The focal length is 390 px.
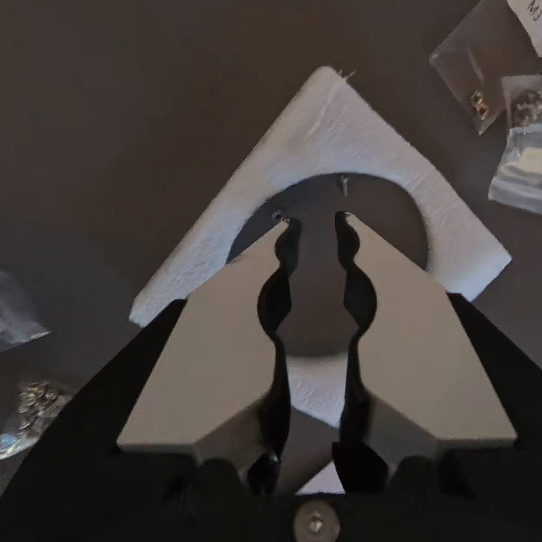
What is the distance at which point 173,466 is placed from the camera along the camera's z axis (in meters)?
0.065

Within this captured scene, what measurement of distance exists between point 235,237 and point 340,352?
8.2 cm

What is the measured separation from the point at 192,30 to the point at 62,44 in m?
0.040

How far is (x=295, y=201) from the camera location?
15.6cm

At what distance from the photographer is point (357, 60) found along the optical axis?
0.438 ft

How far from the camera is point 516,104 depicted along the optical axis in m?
0.142

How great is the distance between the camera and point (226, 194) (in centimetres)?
14.1

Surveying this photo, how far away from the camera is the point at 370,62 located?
0.440 feet

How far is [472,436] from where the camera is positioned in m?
0.062

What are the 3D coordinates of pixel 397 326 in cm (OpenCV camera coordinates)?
(2.9, 1.2, 8.4)

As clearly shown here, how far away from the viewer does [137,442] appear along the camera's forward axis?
0.226ft

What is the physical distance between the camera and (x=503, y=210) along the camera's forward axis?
163mm

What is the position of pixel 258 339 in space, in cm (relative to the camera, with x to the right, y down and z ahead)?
(-0.2, 1.4, 8.5)

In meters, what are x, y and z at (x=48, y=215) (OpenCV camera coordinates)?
(-0.077, -0.021, 0.151)
